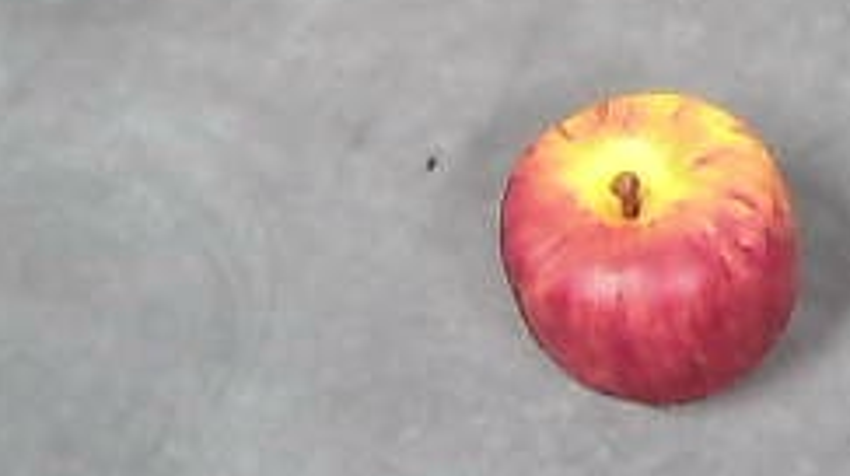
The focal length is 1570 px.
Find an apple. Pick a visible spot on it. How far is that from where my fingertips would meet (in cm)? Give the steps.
Where the fingertips would meet: at (397, 358), depth ≈ 13.4 cm
Apple: at (645, 208), depth ≈ 37.1 cm
Ahead = object depth − fingertip depth = 37.1 − 13.4 = 23.7 cm
Right of the fingertips ≈ 5.8 cm
Down from the fingertips ≈ 1.0 cm
Straight-line distance = √(ahead² + right² + down²) = √(23.7² + 5.8² + 1.0²) = 24.4 cm
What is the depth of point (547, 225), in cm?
37.0
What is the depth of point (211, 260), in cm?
45.4
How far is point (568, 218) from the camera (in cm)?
36.9
